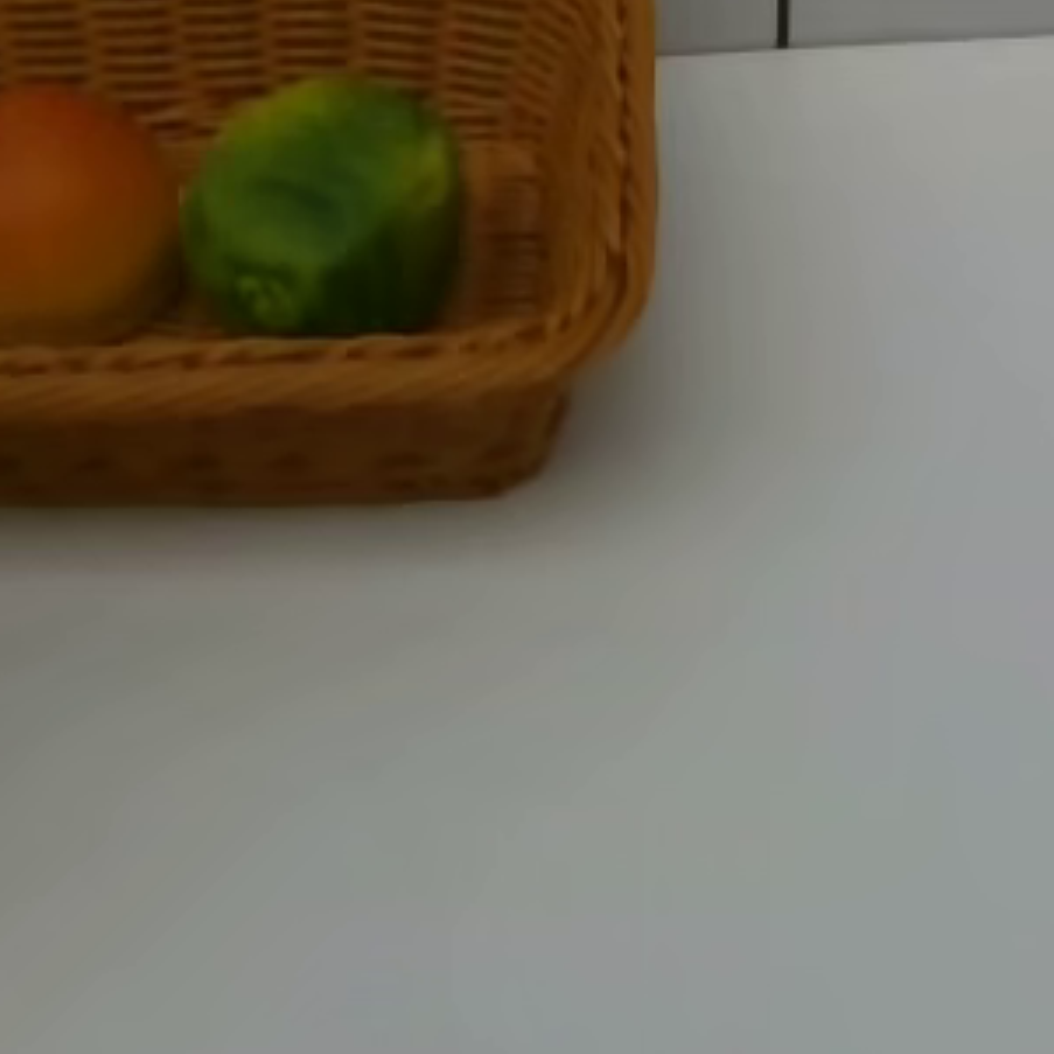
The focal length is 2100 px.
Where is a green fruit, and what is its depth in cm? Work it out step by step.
Location: (320, 204)
Opposite edges: (180, 204), (460, 204)
Size in pixels = 460 - 180 = 280 px
True size ≈ 6.7 cm
Depth = focal length · true size / size in pixels = 2100 · 6.7 / 280 = 50.2 cm
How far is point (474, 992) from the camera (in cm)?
43.0
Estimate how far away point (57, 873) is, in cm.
45.8
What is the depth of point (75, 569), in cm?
51.6
